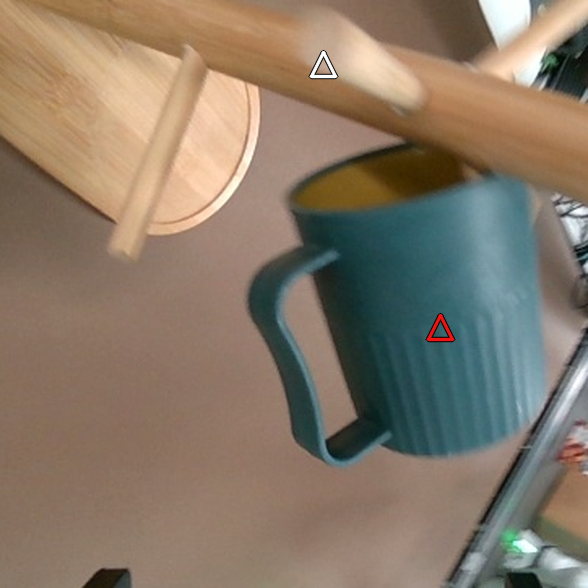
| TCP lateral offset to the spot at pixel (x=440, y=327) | 3.5 cm right |
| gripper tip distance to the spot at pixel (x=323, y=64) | 13.1 cm |
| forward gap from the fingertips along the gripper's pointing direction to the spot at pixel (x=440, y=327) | 3.5 cm |
